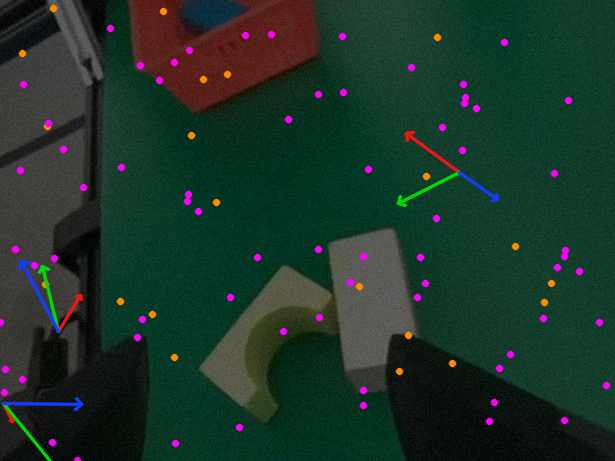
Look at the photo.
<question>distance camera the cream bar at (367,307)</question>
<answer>Roughly 9.1 inches.</answer>
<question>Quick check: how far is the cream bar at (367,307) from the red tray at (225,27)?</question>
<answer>The distance is about 7.2 inches.</answer>
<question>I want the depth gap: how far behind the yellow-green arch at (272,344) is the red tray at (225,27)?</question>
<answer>Looks like 2.4 inches.</answer>
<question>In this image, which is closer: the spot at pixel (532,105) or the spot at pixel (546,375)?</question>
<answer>The spot at pixel (546,375) is in front.</answer>
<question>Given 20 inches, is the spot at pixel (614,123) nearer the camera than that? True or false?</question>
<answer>True</answer>
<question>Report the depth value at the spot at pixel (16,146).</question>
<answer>I'd estimate 71.8 inches.</answer>
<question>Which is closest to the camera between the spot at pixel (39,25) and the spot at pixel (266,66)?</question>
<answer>The spot at pixel (266,66) is nearer.</answer>
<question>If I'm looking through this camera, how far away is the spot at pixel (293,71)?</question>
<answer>I'd estimate 14.3 inches.</answer>
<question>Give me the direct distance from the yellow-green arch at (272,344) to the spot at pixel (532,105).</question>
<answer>The distance is about 6.6 inches.</answer>
